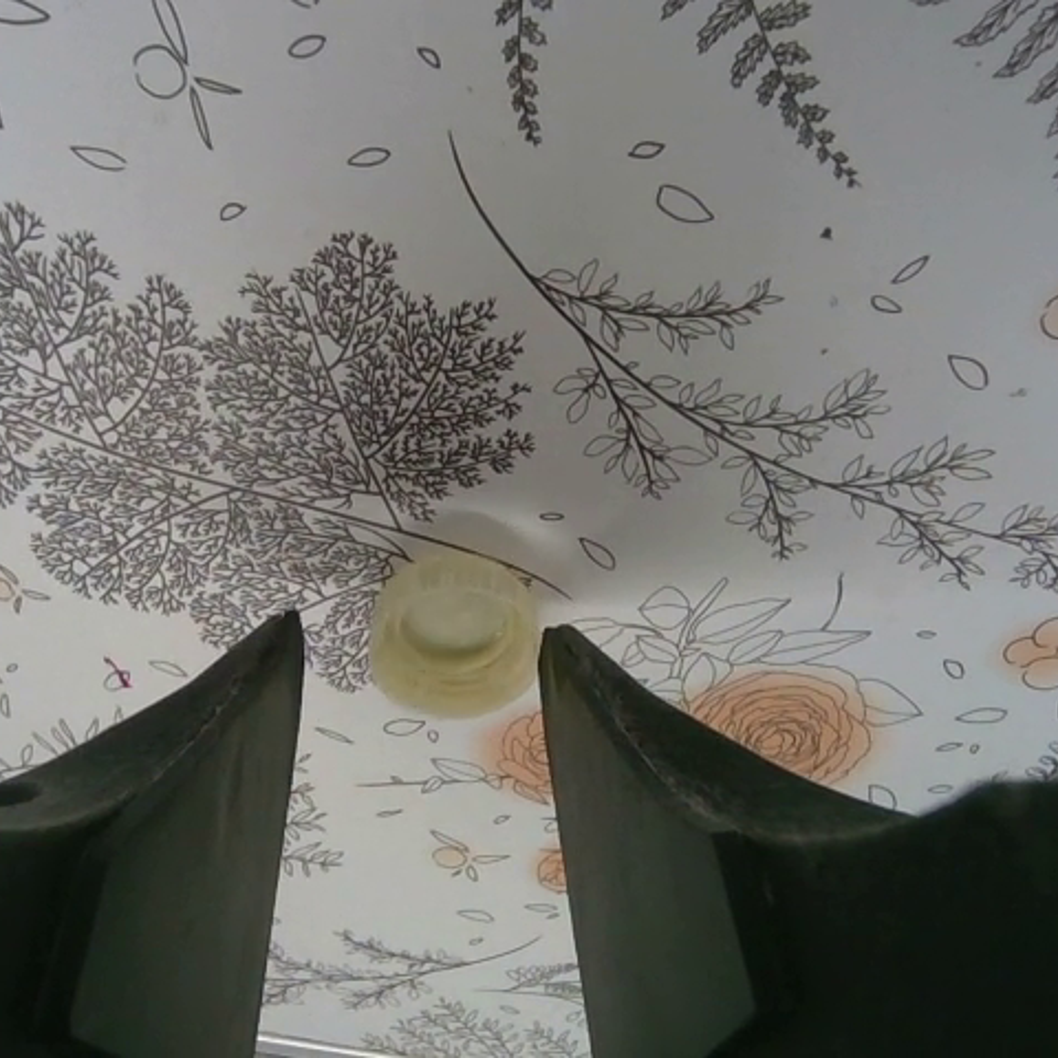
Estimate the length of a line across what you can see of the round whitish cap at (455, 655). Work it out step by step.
True size ~ 3.1 cm
Opposite edges: (455, 556), (455, 715)
Size in the image = 715 - 556 = 159 px
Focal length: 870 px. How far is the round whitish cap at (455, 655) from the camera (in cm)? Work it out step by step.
Depth = focal length * true size / size in the image = 870 * 3.1 / 159 = 17.0 cm
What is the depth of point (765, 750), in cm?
17.6
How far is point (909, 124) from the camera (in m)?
0.112
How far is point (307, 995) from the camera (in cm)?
24.1
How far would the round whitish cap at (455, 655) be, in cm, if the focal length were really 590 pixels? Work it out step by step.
Depth = focal length * true size / size in the image = 590 * 3.1 / 159 = 11.5 cm
